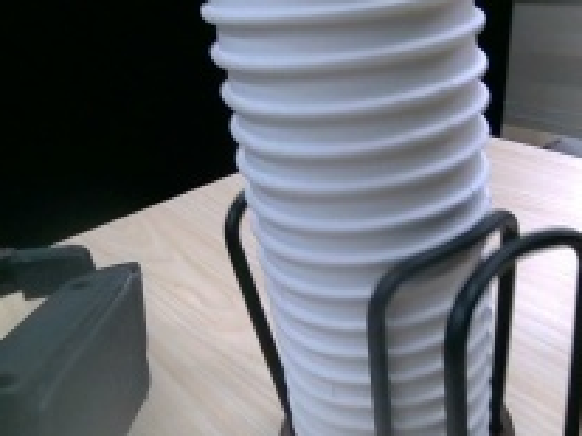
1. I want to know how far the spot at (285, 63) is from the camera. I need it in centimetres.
17
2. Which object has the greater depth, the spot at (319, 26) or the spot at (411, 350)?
spot at (411, 350)
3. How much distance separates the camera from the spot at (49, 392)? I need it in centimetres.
7
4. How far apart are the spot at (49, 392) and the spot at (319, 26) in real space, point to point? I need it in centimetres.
12
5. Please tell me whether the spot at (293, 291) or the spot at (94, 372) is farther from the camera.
spot at (293, 291)
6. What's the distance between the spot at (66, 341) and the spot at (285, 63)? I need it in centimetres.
11
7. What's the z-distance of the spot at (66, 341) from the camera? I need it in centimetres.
8
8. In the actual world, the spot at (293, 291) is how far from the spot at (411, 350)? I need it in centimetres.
5
